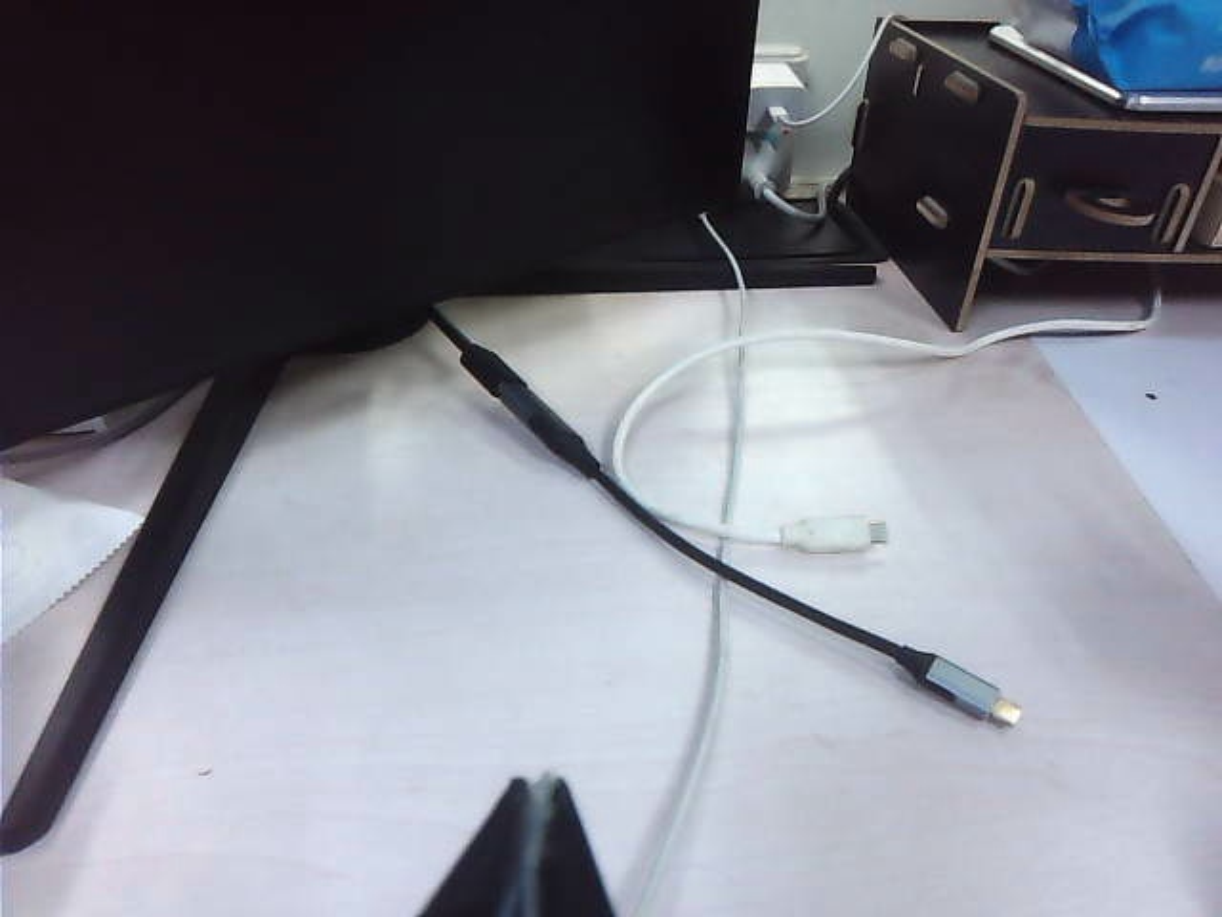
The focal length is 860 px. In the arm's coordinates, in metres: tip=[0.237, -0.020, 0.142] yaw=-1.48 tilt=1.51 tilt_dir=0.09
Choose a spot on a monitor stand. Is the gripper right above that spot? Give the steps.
Monitor stand: pixel (134, 575)
Spot straight below the gripper: below the picture
Offset right in the picture ~ -0.153 m
Offset up in the picture ~ 0.165 m
Picture right, in the arm's axes = (cos(yaw), sin(yaw)) = (cos(-1.48), sin(-1.48)) = (0.091, -0.996)
Picture up, in the arm's axes = (-sin(yaw), cos(yaw)) = (0.996, 0.091)
Move = offset right * picture right + offset up * picture up = -0.153 * (0.091, -0.996) + 0.165 * (0.996, 0.091) = (0.150, 0.167) m
Goal = tip + move = (0.237, -0.020) + (0.150, 0.167) = (0.387, 0.147) m
Length of the move = sqrt(0.150**2 + 0.167**2) = 0.224 m
Lined up (within 0.02 m)? 0.224 >= 0.02, so no
